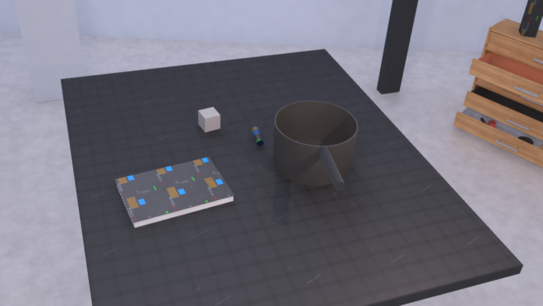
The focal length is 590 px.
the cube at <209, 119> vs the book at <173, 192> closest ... the book
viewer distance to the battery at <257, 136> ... 1.52 meters
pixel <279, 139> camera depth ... 1.38 meters
